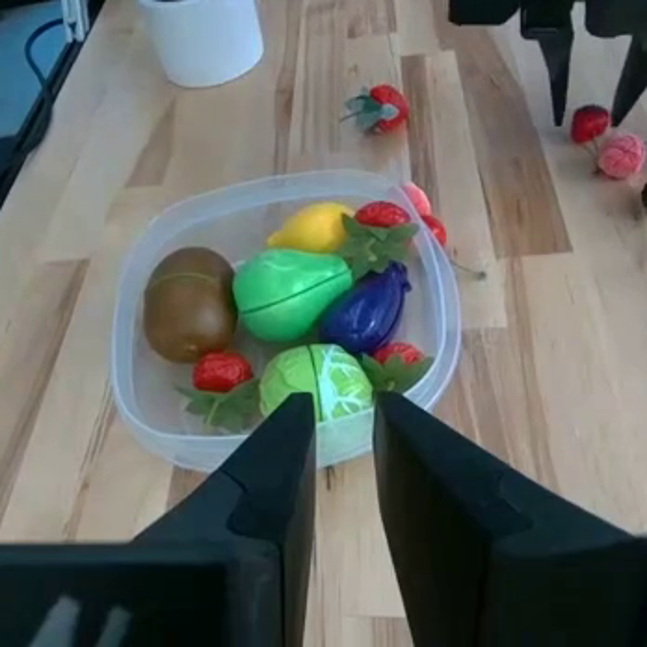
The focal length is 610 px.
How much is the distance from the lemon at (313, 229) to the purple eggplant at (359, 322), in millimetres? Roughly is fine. Around 58 millimetres, point to point.
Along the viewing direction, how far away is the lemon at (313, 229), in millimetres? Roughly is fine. Maybe 311 millimetres.
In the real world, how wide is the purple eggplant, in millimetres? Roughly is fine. Just about 29 millimetres.
